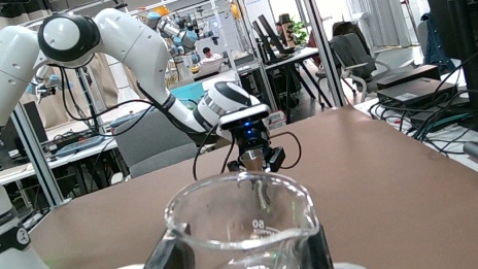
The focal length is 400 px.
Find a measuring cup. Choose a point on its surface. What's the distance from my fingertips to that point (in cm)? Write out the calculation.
Where the fingertips would meet: at (246, 241), depth ≈ 16.4 cm
Measuring cup: at (243, 226), depth ≈ 16.7 cm
Forward = object depth − fingertip depth = 16.7 − 16.4 = 0.3 cm
Right of the fingertips ≈ -0.1 cm
Down from the fingertips ≈ -0.5 cm
Straight-line distance = √(forward² + right² + down²) = √(0.3² + (-0.1)² + (-0.5)²) = 0.6 cm
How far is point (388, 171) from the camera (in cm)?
90.1
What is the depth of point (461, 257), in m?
0.563
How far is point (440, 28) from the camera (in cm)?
117.8
